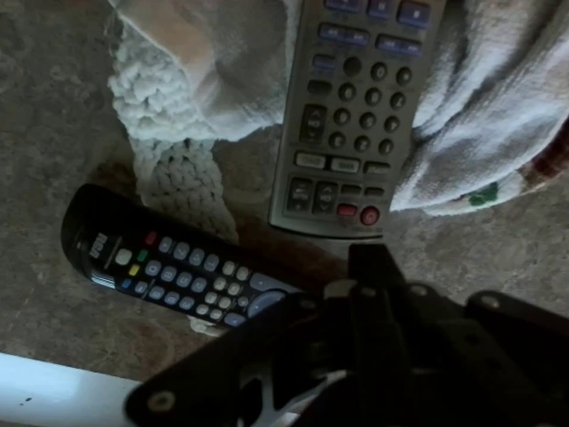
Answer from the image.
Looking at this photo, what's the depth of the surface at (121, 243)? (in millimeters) The camera is 210 mm from the surface at (121, 243).
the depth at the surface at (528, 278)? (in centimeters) 30 cm.
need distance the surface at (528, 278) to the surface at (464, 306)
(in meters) 0.22 m or so.
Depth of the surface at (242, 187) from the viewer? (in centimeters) 24 cm or so.
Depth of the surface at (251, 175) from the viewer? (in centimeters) It's roughly 24 cm from the lens.
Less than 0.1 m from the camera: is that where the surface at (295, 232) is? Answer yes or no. No.
